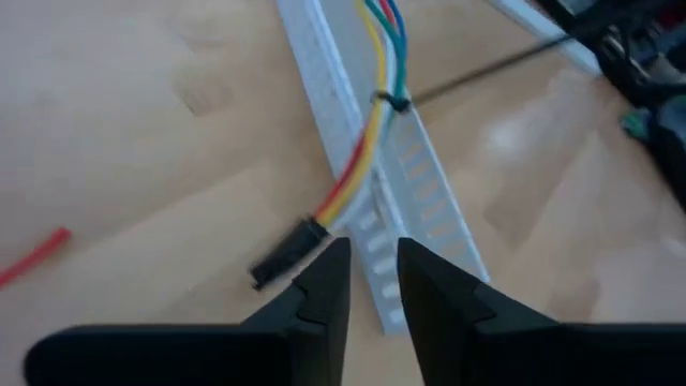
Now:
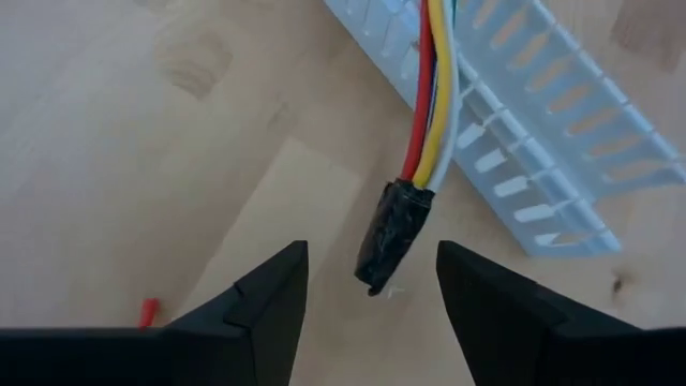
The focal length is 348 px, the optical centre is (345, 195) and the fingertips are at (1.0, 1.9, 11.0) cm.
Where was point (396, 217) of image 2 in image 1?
[297, 239]
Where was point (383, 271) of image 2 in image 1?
[270, 274]
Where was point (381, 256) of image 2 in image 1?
[274, 263]
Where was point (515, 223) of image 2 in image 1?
[381, 299]
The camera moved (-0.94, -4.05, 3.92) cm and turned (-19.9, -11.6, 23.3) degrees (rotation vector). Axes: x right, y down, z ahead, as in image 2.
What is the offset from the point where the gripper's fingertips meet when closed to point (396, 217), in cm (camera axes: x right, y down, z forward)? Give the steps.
Match in image 1: (297, 239)
Lens distortion: small
Corrected for the turn = (297, 239) rotated by (19.9, 11.6, -23.3) degrees = (363, 121)
Parallax in y = 121 - 217 = -96 px
Pixels from centre = 121 - 195 = -74 px
Depth = (focal length * move down - pixels from centre * move ahead) / parallax = (348 * (-4.05) - (-74) * 3.92) / (-96) = (-1409.4 - (-290.08)) / (-96) = -1119.32 / (-96) = 11.7 cm
Right of the camera = (x - centre x) * depth / focal length = (396 - 345) * 11.7 / 348 = 1.7 cm
Down from the camera = (y - centre y) * depth / focal length = (217 - 195) * 11.7 / 348 = 0.7 cm
Offset = (right, down, depth) - fingertips = (1.7, 0.7, 11.7) - (1.0, 1.9, 11.0) = (0.7, -1.2, 0.7) cm
Between the fingers? maybe
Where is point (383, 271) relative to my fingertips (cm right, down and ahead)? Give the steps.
Match in image 1: (270, 274)
Lens distortion: small
Corrected for the turn = (270, 274) rotated by (19.9, 11.6, -23.3) degrees = (353, 162)
Parallax in y = 162 - 271 = -109 px
Pixels from centre = 162 - 195 = -33 px
Depth = (focal length * move down - pixels from centre * move ahead) / parallax = (348 * (-4.05) - (-33) * 3.92) / (-109) = (-1409.4 - (-129.36)) / (-109) = -1280.04 / (-109) = 11.7 cm
Right of the camera = (x - centre x) * depth / focal length = (383 - 345) * 11.7 / 348 = 1.3 cm
Down from the camera = (y - centre y) * depth / focal length = (271 - 195) * 11.7 / 348 = 2.6 cm
Offset = (right, down, depth) - fingertips = (1.3, 2.6, 11.7) - (1.0, 1.9, 11.0) = (0.3, 0.7, 0.7) cm
Between the fingers? yes
